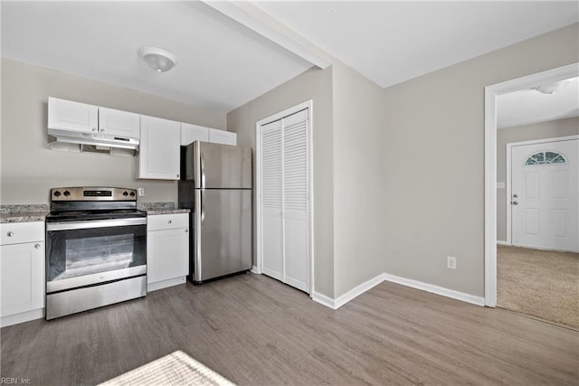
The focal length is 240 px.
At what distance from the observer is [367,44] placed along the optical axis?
229 cm

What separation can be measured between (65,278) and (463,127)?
163 inches

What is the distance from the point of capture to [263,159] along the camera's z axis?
10.9 ft

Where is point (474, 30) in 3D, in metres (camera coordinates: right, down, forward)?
(1.57, -1.39, 2.08)

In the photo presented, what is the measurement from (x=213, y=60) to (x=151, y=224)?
192 centimetres

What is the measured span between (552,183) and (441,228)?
3.67 m

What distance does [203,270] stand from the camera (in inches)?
118

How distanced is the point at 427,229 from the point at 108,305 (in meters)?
3.49

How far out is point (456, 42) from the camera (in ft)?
7.36

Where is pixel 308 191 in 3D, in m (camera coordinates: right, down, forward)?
(0.21, -0.02, 2.69)

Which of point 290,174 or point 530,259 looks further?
point 530,259

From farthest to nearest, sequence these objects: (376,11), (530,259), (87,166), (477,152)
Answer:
(530,259)
(87,166)
(477,152)
(376,11)

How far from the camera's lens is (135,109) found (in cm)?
323

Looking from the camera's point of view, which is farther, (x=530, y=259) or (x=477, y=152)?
(x=530, y=259)

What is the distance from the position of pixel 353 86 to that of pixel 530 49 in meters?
1.54

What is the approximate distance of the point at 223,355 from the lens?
5.59 feet

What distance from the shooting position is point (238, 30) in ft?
6.86

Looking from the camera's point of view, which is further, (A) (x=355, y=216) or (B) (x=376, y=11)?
(A) (x=355, y=216)

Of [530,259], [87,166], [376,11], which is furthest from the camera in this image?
[530,259]

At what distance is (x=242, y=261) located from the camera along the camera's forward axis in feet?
11.0

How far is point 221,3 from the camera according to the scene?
65.7 inches

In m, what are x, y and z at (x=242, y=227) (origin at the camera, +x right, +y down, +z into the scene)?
(-0.64, 0.47, 3.36)

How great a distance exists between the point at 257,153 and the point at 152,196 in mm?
1548
